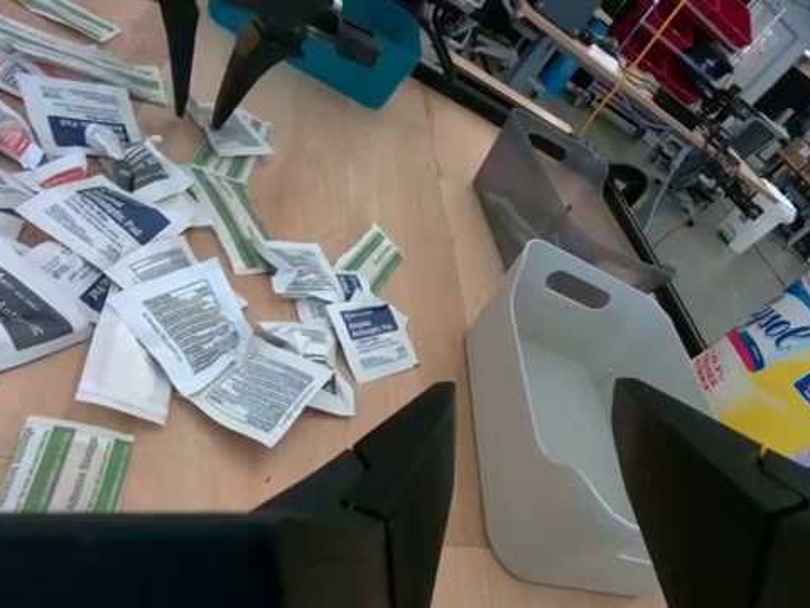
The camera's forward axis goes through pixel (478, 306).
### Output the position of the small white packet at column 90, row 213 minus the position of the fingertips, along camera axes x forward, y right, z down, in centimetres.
[14.6, -19.5, -6.3]

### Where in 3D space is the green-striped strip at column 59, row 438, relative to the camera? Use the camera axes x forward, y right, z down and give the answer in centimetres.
[19.6, -15.3, 4.7]

